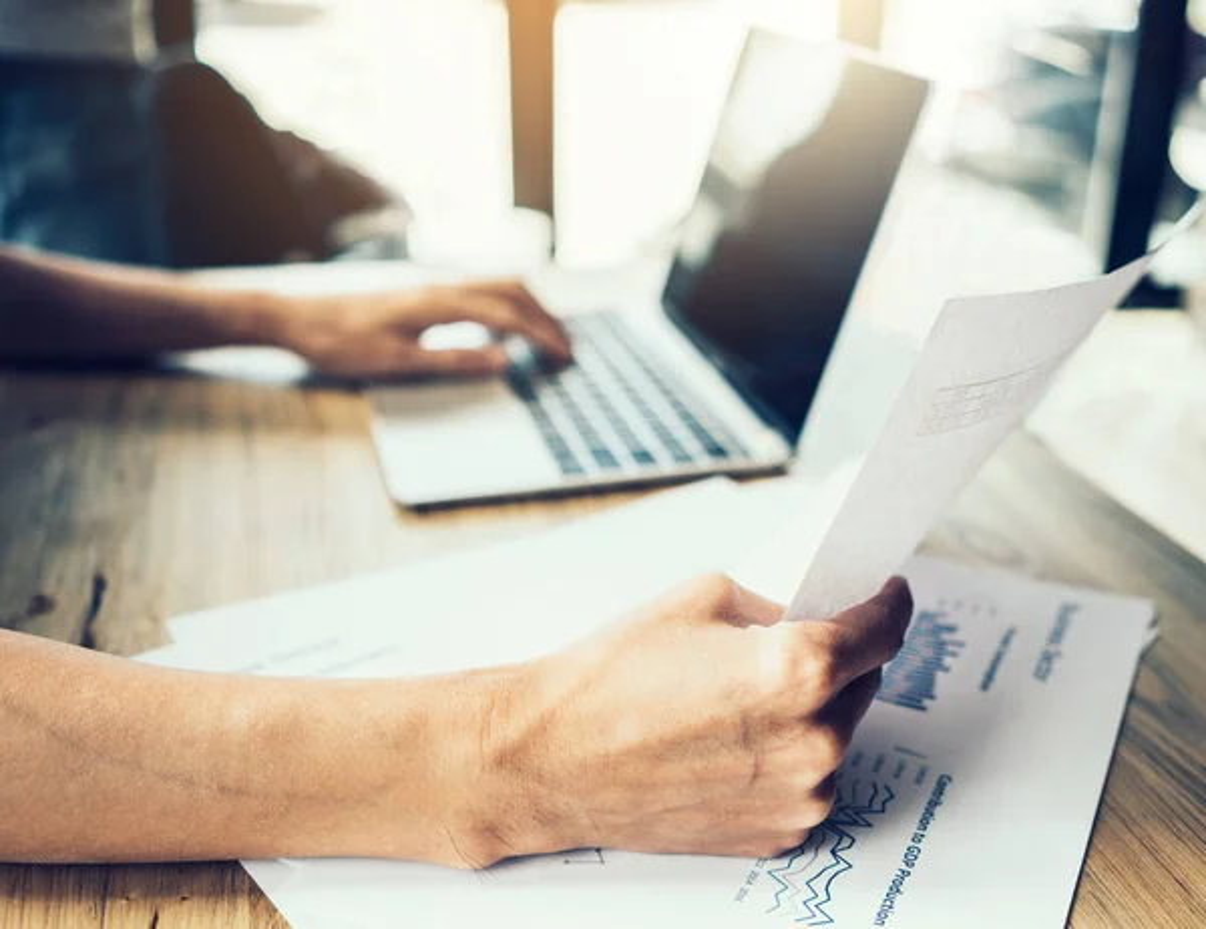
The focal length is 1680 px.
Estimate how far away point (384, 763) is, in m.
0.497
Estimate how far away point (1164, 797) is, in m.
0.519
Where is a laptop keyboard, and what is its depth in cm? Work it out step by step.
Location: (618, 407)
Edges: (513, 358), (744, 459)
Size in the image = √((744 - 513)² + (459 - 358)²) = 252 px
Real size ≈ 11.8 cm
Distance from the camera = focal length × real size / size in the image = 1680 × 11.8 / 252 = 78.7 cm
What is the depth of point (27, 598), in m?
0.625
